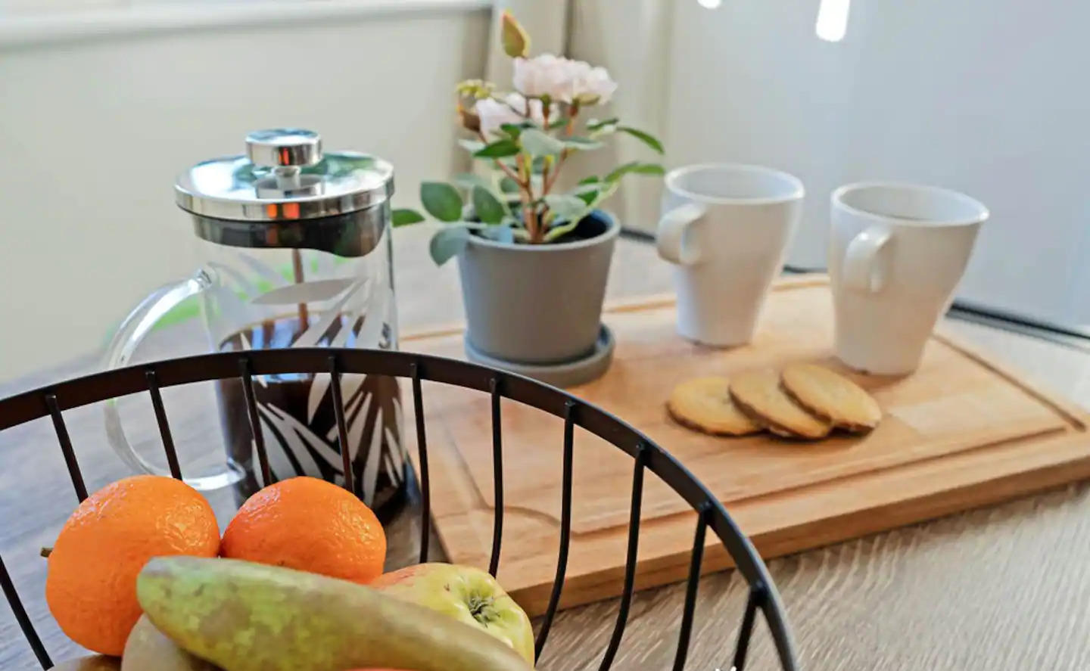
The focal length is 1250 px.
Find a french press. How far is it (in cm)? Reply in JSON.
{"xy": [289, 299], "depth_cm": 60.2}
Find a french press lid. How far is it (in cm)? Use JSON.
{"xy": [290, 194], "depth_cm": 57.3}
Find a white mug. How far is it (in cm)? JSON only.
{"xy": [896, 268], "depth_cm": 74.9}
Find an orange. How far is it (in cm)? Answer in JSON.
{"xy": [123, 554], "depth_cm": 46.5}
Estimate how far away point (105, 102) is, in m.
0.977
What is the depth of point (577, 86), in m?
0.738
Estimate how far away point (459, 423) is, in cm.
71.9
